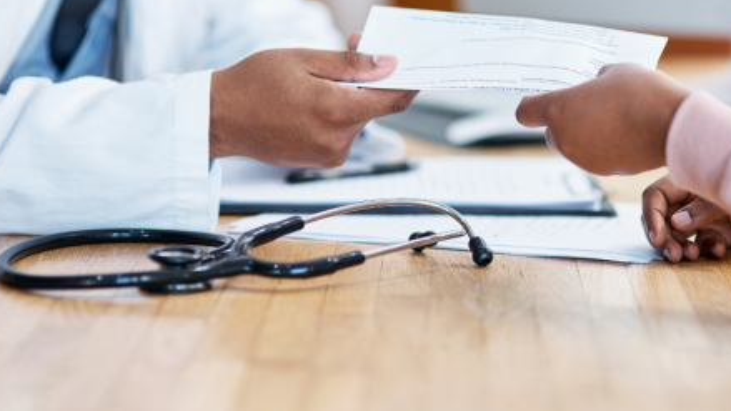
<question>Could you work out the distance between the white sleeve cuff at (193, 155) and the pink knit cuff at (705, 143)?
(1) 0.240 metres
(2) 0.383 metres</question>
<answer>2</answer>
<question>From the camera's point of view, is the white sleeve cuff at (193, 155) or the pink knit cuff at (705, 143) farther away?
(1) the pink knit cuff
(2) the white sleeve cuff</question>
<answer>2</answer>
